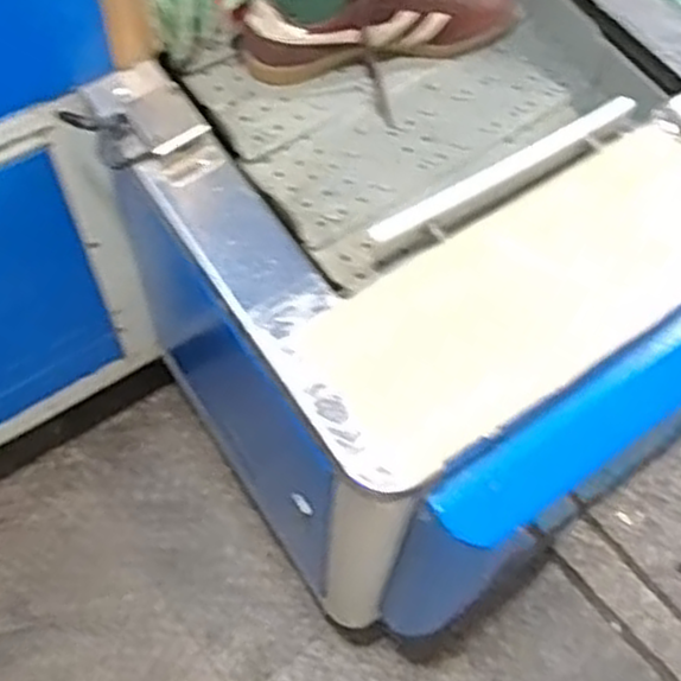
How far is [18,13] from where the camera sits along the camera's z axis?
2.517 ft

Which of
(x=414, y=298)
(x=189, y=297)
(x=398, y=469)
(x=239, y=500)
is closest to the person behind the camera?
(x=398, y=469)

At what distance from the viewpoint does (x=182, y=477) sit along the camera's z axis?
1.526m

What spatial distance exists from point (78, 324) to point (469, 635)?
75.6 cm

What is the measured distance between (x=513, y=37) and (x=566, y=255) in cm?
31.8

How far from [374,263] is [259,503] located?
0.719 m

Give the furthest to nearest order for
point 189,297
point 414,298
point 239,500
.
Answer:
point 239,500 → point 189,297 → point 414,298

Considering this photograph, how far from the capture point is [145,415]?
1.587 metres

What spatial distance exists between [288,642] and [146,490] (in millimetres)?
331

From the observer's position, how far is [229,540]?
4.818 ft

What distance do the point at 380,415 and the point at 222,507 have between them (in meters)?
0.820

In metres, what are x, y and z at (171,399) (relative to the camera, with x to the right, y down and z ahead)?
(-0.301, 0.101, 1.622)

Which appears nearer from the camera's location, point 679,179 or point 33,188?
point 679,179

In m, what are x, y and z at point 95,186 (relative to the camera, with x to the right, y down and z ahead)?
(-0.275, -0.174, 0.999)

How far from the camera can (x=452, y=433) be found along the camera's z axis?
72.5 cm

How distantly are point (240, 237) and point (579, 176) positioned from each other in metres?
0.332

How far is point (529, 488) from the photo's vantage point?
2.616ft

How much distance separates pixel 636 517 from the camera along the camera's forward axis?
1527 millimetres

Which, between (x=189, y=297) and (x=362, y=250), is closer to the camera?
(x=362, y=250)

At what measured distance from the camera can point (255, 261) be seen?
791 millimetres

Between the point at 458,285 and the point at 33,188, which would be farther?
the point at 33,188

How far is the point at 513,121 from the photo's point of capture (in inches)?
37.64

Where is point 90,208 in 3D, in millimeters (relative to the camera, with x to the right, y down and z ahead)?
(-288, -154, 1027)
